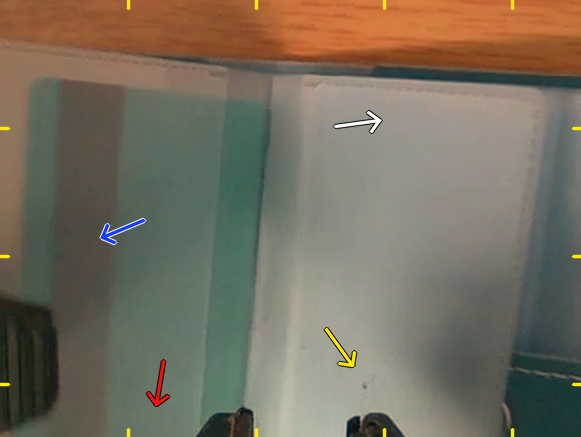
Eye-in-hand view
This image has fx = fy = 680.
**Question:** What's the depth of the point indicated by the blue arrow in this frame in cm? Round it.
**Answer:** It's roughly 12 cm from the lens.

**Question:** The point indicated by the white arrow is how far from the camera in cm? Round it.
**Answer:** That's 12 cm.

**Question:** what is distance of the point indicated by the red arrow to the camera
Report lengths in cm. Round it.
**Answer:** It's about 13 cm away.

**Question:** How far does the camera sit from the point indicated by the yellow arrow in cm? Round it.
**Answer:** Somewhere near 12 cm.

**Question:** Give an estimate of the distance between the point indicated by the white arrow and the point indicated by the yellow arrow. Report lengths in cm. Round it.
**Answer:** That's roughly 4 cm.

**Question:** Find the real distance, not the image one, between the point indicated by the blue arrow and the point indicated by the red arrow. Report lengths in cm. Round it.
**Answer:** roughly 4 cm

